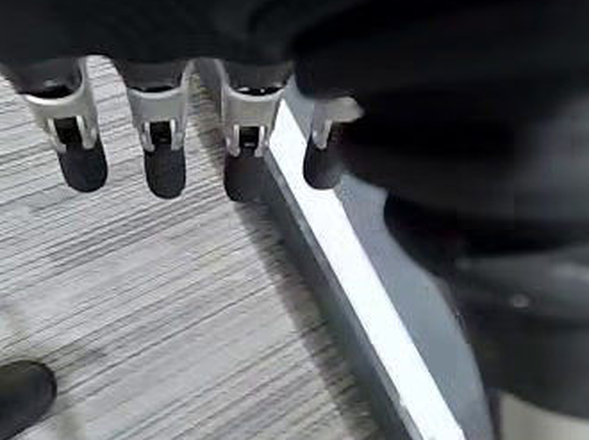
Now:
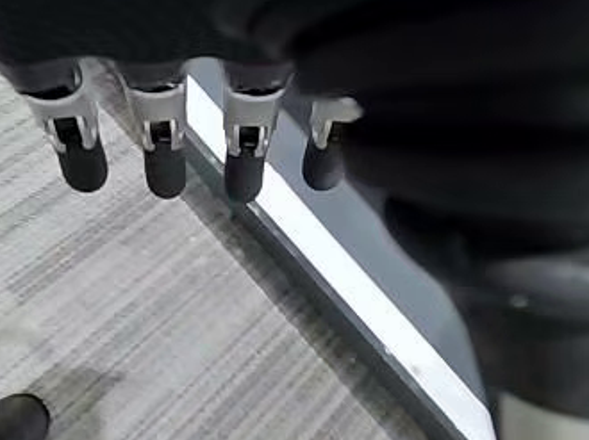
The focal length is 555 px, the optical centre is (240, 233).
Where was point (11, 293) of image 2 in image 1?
[51, 260]
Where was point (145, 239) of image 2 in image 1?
[191, 241]
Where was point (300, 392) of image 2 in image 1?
[304, 433]
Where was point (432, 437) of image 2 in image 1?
out of view
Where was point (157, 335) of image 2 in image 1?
[179, 338]
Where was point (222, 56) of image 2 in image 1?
on the gripper
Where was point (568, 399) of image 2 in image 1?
on the gripper
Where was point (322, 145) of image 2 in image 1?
on the gripper
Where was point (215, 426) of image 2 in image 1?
out of view
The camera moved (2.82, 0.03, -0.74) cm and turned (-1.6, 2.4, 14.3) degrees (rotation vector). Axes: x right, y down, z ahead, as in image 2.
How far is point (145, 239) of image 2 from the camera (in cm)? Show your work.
Same point in image 1: (191, 241)
Lens distortion: small
Corrected for the turn = (191, 241) rotated by (1.6, -2.4, -14.3) degrees = (169, 240)
Shift in x = 169 - 145 = 24 px
Pixels from centre = 169 - 240 = -71 px
Depth = (focal length * move right - pixels from centre * move ahead) / shift = (555 * 2.82 - (-71) * (-0.74)) / 24 = (1565.1 - 52.54) / 24 = 1512.56 / 24 = 63.0 cm
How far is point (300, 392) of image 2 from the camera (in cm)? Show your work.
Same point in image 1: (304, 433)
Lens distortion: small
Corrected for the turn = (304, 433) rotated by (1.6, -2.4, -14.3) degrees = (325, 396)
Shift in x = 325 - 300 = 25 px
Pixels from centre = 325 - 240 = 85 px
Depth = (focal length * move right - pixels from centre * move ahead) / shift = (555 * 2.82 - 85 * (-0.74)) / 25 = (1565.1 - (-62.9)) / 25 = 1628 / 25 = 65.1 cm
